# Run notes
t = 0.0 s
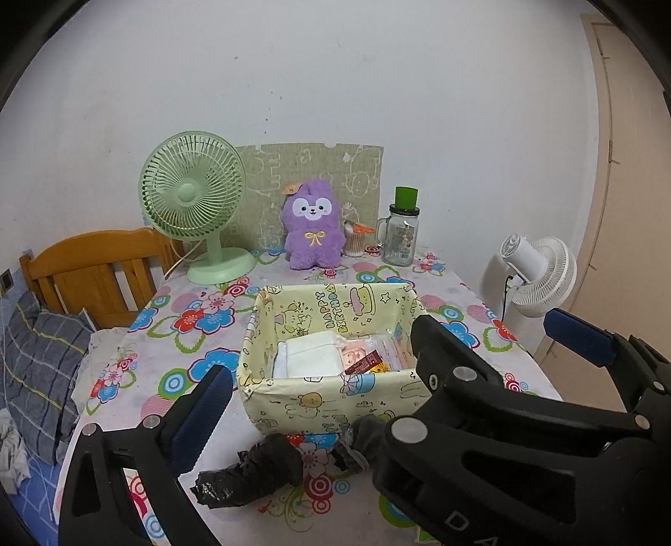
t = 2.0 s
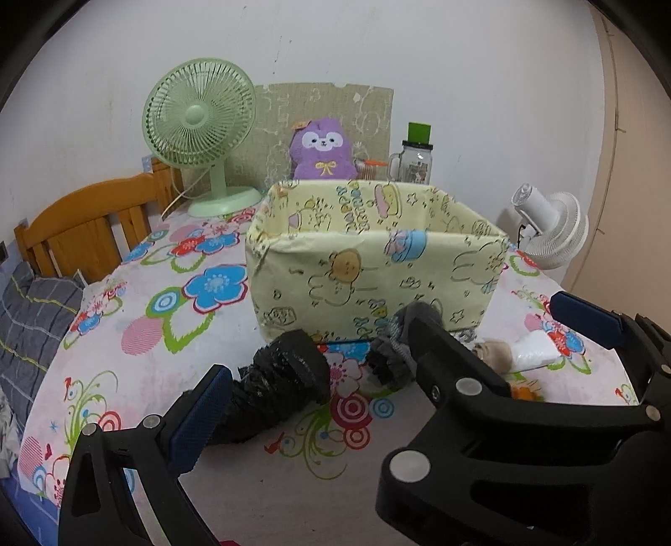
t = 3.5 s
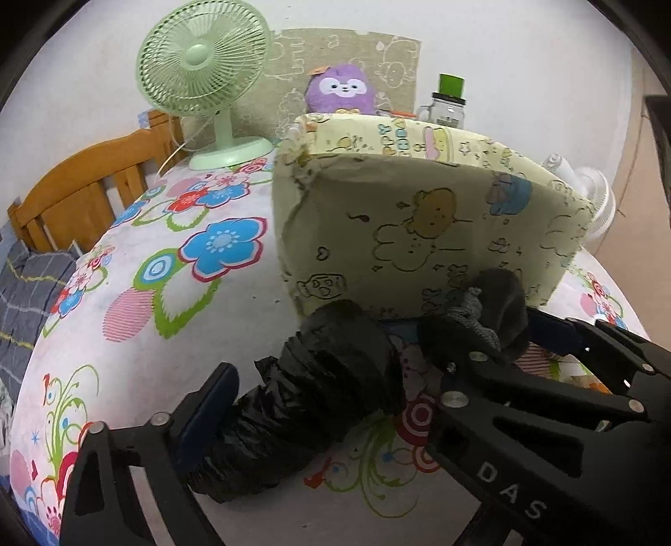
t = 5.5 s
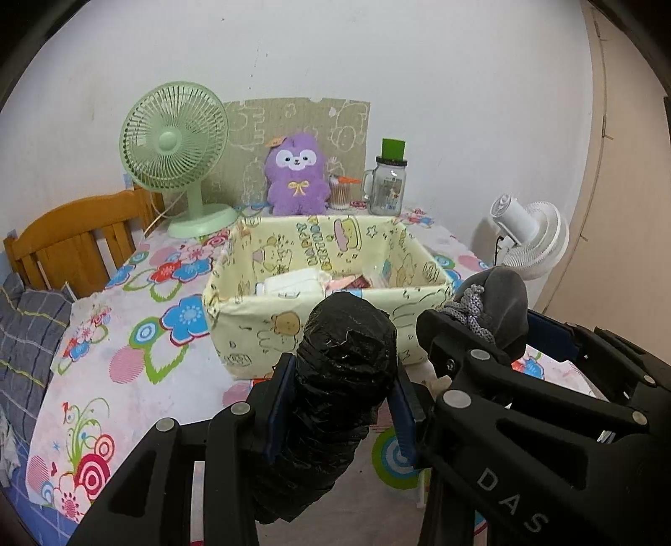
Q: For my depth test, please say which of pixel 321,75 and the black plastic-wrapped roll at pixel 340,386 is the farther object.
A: pixel 321,75
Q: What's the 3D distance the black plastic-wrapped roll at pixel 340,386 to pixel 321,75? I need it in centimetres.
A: 68.7
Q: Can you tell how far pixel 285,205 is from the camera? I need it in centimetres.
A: 52.4
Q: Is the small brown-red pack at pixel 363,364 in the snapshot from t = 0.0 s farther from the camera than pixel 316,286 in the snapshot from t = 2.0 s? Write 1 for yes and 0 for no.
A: 1
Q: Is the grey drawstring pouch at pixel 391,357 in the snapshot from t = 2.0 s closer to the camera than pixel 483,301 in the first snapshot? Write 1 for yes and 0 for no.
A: 1
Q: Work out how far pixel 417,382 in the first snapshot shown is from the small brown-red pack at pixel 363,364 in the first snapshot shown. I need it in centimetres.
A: 5.8
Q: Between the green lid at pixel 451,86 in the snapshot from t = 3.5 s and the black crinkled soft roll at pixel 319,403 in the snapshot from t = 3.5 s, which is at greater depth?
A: green lid
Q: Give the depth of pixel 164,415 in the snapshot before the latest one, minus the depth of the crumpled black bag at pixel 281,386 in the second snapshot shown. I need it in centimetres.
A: -8.1
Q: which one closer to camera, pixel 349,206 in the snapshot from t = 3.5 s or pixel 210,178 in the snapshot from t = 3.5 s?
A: pixel 349,206 in the snapshot from t = 3.5 s
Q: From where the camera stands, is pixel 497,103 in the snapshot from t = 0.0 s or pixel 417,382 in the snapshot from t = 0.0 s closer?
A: pixel 417,382 in the snapshot from t = 0.0 s
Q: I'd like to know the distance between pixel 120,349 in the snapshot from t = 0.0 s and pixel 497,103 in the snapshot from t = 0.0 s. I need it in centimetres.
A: 115.0
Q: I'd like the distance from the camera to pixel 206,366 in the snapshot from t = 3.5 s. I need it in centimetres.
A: 13.2
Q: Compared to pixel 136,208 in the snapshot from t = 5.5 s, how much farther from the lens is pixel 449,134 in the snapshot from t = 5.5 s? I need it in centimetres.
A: 9.0
